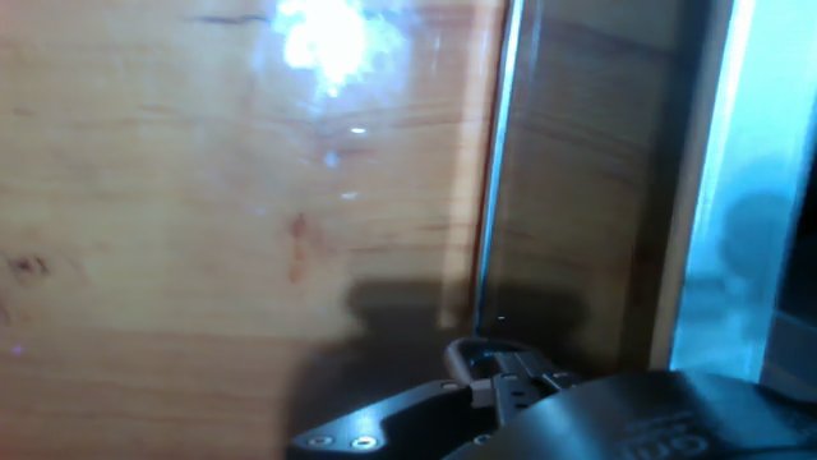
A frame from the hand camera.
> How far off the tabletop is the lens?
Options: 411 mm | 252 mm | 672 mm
411 mm
